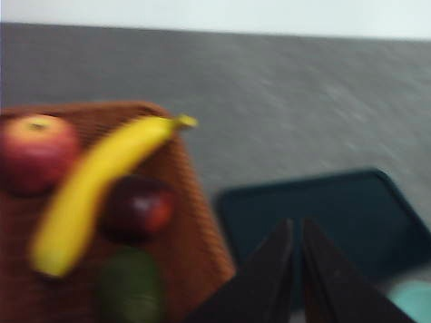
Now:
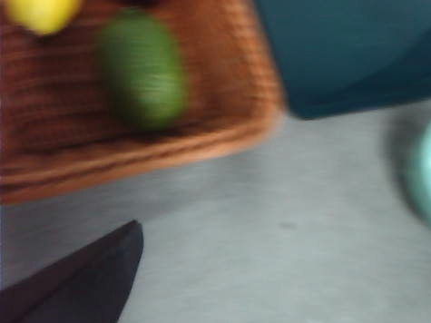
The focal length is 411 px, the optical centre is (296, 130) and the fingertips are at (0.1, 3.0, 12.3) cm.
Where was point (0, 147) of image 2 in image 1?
out of view
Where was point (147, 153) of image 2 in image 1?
out of view
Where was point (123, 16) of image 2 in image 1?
[120, 253]
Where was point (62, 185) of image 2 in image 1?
out of view
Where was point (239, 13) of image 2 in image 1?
[212, 233]
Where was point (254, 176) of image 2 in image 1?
out of view
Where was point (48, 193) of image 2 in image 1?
out of view
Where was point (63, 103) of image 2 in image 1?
out of view
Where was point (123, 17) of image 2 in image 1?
[120, 253]
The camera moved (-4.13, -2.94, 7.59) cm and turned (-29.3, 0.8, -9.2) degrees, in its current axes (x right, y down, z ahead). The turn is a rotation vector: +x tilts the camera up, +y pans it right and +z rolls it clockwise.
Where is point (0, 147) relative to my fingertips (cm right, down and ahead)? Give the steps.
In image 1: out of view, so can't triangulate
Estimated depth ≈ 24.4 cm
Right of the camera = (x - centre x) × depth / focal length = (0 - 296) × 24.4 / 411 = -17.6 cm
Down from the camera = (y - centre y) × depth / focal length = (147 - 130) × 24.4 / 411 = 1.0 cm
Offset = (right, down, depth) - fingertips = (-17.6, 1.0, 24.4) - (0.1, 3.0, 12.3) = (-17.7, -2.0, 12.1) cm
Is that point where the fingertips would close? no
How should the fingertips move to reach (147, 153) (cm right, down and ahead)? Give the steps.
In image 1: out of view, so can't triangulate
Estimated depth ≈ 24.2 cm
Right of the camera = (x - centre x) × depth / focal length = (147 - 296) × 24.2 / 411 = -8.8 cm
Down from the camera = (y - centre y) × depth / focal length = (153 - 130) × 24.2 / 411 = 1.4 cm
Offset = (right, down, depth) - fingertips = (-8.8, 1.4, 24.2) - (0.1, 3.0, 12.3) = (-8.9, -1.6, 11.9) cm
Is that point where the fingertips would close? no
